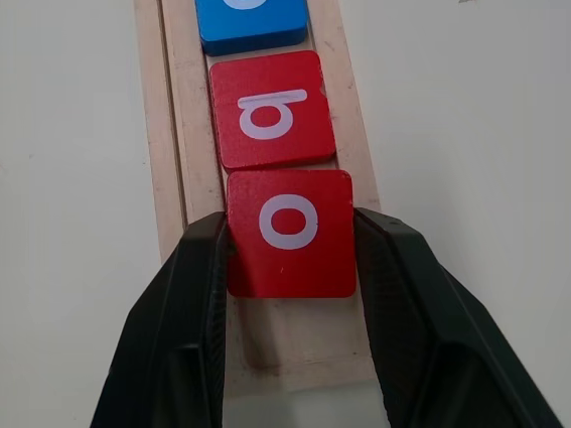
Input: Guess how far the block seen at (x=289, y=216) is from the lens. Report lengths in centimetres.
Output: 9 cm.
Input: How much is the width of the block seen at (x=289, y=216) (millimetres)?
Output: 29 mm.
